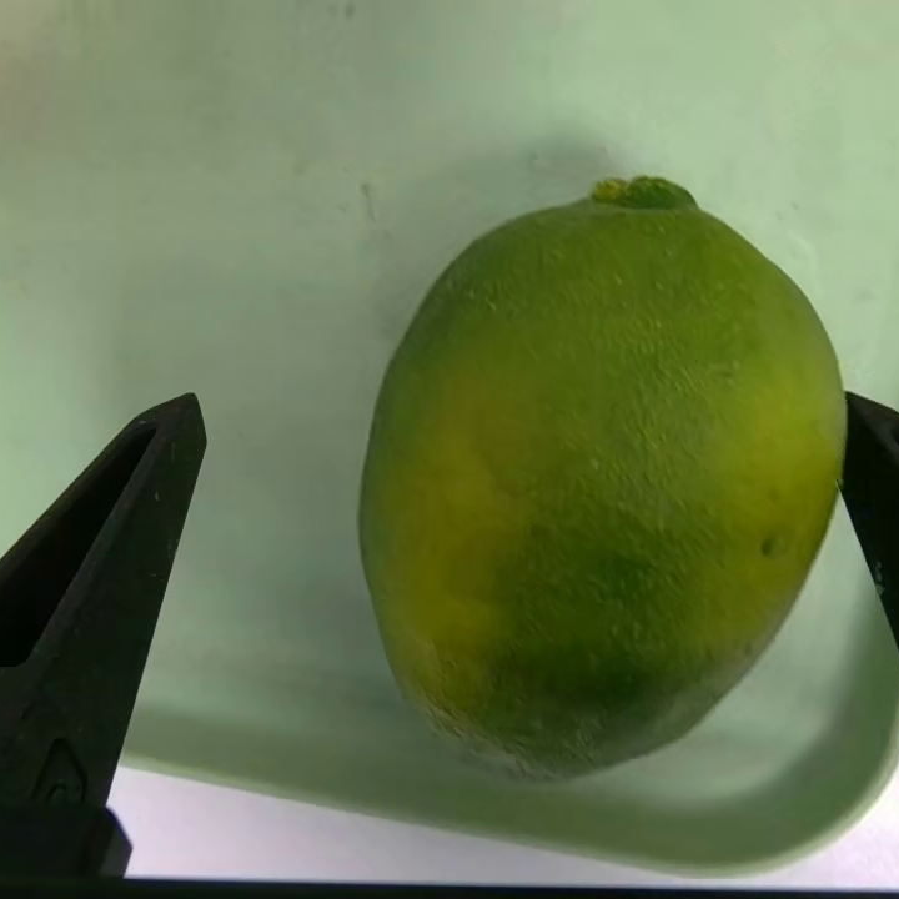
I need the width of the green lime. Use cm. No need to be exact.
6cm

